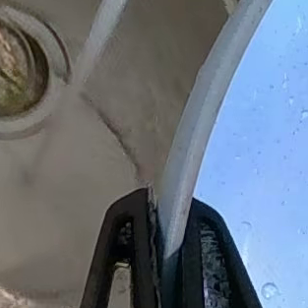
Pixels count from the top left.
[request] Determine whether pixel column 276, row 106 or pixel column 11, row 223 is closer to the camera.
[reply] Pixel column 276, row 106
[request] ok so pixel column 161, row 242 and pixel column 298, row 76, which one is further away from the camera in this shot
[reply] Pixel column 298, row 76
[request] Pick the farther one: pixel column 257, row 236 or pixel column 36, row 186.
[reply] Pixel column 36, row 186
[request] For the log: distance between pixel column 11, row 223 and pixel column 36, row 186? Answer in inches.
[reply] 1.5 inches
[request] In this picture, how far from the camera is pixel column 78, row 9? Answer in inches.
[reply] 22.0 inches
[request] Straight-line distance, pixel column 161, row 242 to pixel column 257, row 236? Answer in inches.
[reply] 1.9 inches
